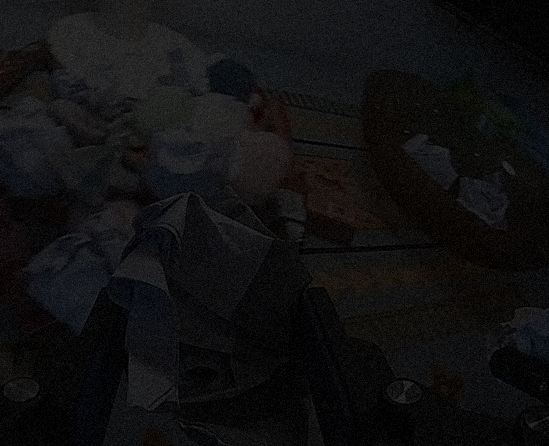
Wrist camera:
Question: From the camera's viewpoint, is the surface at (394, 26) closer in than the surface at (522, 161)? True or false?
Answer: False

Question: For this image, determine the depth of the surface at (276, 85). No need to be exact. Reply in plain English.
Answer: Its depth is about 51 centimeters.

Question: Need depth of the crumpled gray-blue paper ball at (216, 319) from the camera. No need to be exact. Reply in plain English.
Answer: Looks like 10 centimeters.

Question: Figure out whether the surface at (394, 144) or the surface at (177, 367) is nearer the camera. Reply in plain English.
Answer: The surface at (177, 367), I think.

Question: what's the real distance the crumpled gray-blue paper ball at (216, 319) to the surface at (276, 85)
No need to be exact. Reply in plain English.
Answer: Best guess: 44 centimeters.

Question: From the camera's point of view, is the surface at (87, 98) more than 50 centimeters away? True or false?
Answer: False

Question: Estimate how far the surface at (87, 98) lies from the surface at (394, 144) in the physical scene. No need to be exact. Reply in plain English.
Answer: The distance is about 23 centimeters.

